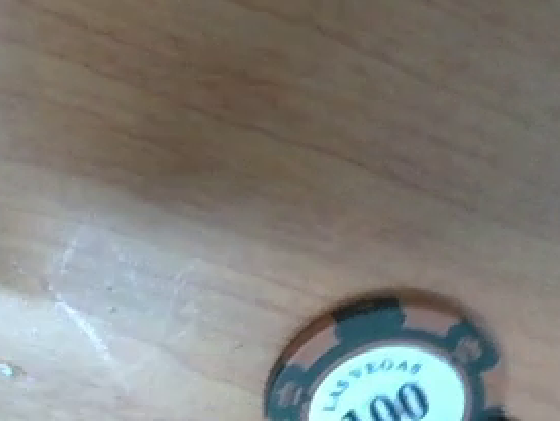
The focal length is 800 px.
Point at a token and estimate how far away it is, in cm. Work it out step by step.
Location: (381, 389)
Edge pixels: (267, 412), (501, 389)
Apparent size = sqrt((501 - 267)^2 + (412 - 389)^2) = 235 px
True size: about 3.9 cm
Distance = focal length * true size / apparent size = 800 * 3.9 / 235 = 13.3 cm
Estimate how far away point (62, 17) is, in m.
0.107
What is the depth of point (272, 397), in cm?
12.9
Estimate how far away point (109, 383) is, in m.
0.128
